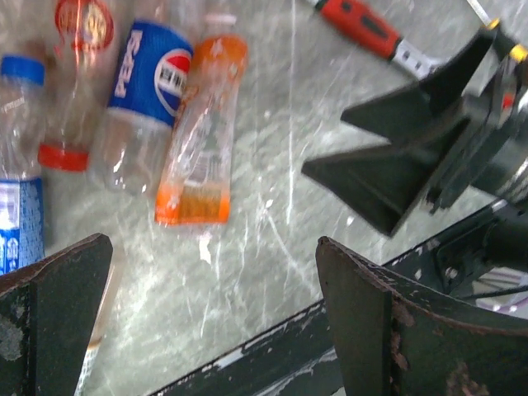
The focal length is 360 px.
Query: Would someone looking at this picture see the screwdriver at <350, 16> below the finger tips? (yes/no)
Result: no
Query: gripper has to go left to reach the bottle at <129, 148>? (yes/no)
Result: yes
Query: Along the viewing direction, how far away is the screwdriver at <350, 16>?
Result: approx. 15.0 inches
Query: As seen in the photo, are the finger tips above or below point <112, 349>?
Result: above
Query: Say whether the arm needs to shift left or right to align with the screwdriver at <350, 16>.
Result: right
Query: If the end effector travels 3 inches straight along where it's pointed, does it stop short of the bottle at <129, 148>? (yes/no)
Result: yes
